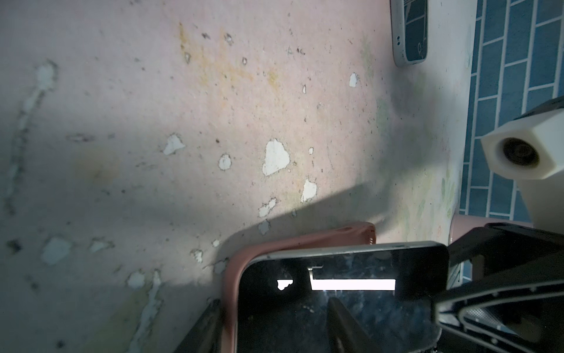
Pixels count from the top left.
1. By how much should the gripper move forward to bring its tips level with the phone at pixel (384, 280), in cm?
2.2 cm
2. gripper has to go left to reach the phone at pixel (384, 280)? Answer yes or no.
no
